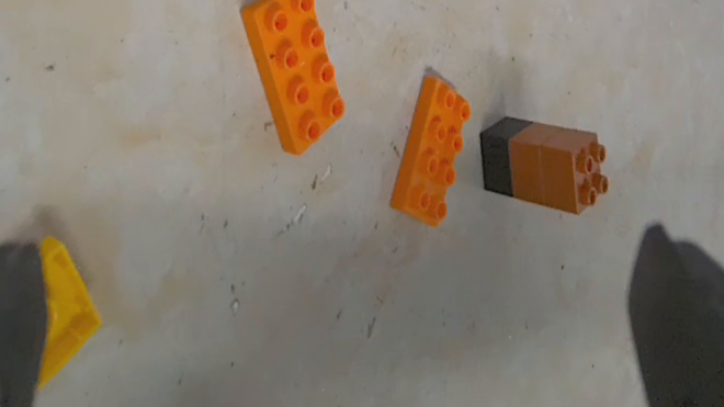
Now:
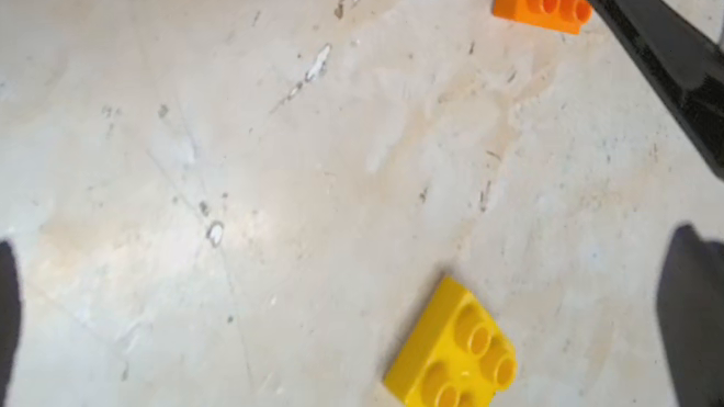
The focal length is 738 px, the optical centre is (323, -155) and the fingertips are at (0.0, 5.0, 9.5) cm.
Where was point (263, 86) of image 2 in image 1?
[271, 221]
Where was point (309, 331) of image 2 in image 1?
[267, 387]
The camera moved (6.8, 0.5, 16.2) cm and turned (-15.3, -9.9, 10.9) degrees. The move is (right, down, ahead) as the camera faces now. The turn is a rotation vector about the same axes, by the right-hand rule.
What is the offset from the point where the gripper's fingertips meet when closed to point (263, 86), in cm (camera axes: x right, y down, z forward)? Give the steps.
Same point in image 1: (271, 221)
Lens distortion: small
Corrected for the turn = (271, 221) rotated by (15.3, 9.9, -10.9) degrees = (446, -8)
Disparity in x = 446 - 263 = 183 px
Pixels from centre = 446 - 323 = 123 px
Depth = (focal length * move right - pixels from centre * move ahead) / disparity = (738 * 6.8 - 123 * 16.2) / 183 = (5018.4 - 1992.6) / 183 = 3025.8 / 183 = 16.5 cm
Right of the camera: about -1.3 cm
Down from the camera: about 5.0 cm
From the fingertips = (right, down, depth) - fingertips = (-1.3, 5.0, 16.5) - (0.0, 5.0, 9.5) = (-1.3, 0.0, 7.0) cm
Between the fingers? no
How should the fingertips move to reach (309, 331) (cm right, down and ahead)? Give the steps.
Same point in image 1: (267, 387)
Lens distortion: small, but non-square pixels can throw off triangulation
Estimated depth: about 18.3 cm
Right of the camera: about -0.4 cm
Down from the camera: about 11.2 cm
From the fingertips = (right, down, depth) - fingertips = (-0.4, 11.2, 18.3) - (0.0, 5.0, 9.5) = (-0.4, 6.2, 8.8) cm
Between the fingers? no
